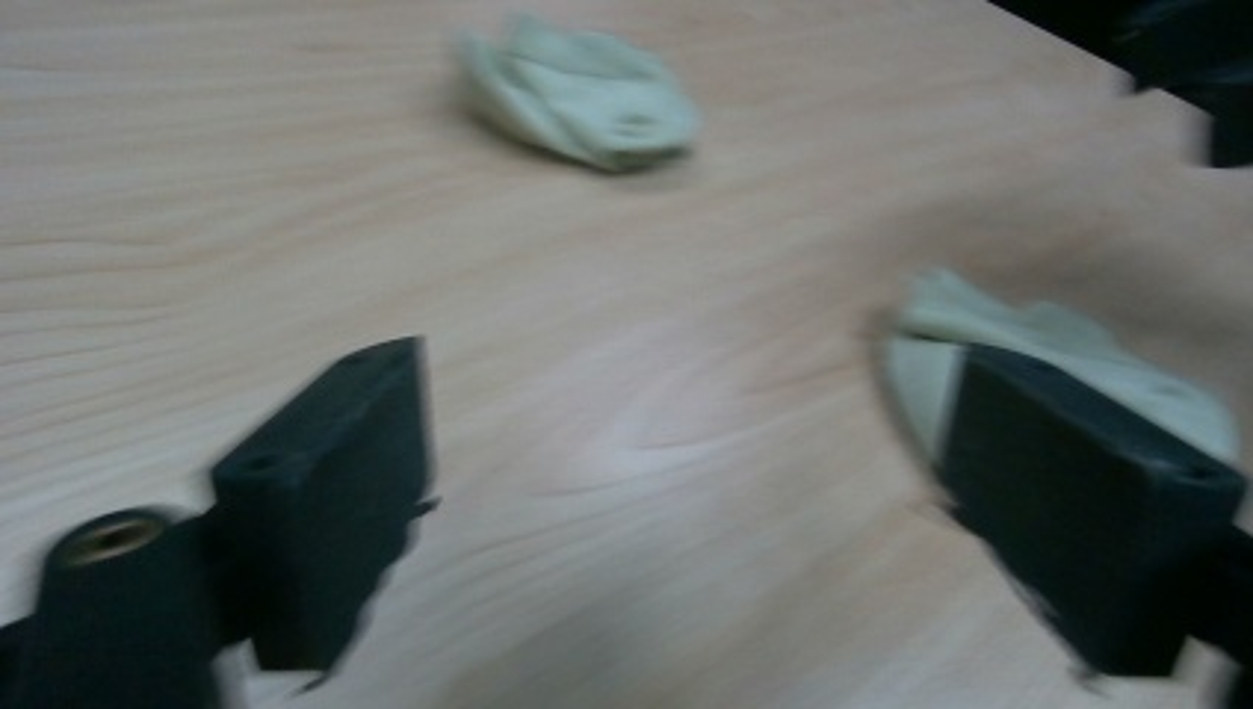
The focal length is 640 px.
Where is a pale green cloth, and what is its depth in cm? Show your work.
Position in the image: (577, 93)
Edge pixels: (458, 49), (691, 133)
Size in pixels = √((691 - 458)² + (133 - 49)²) = 248 px
Real size ≈ 9.0 cm
Distance from the camera = focal length · real size / size in pixels = 640 · 9.0 / 248 = 23.2 cm
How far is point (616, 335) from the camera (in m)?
0.186
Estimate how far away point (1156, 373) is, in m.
0.215
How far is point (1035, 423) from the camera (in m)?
0.075
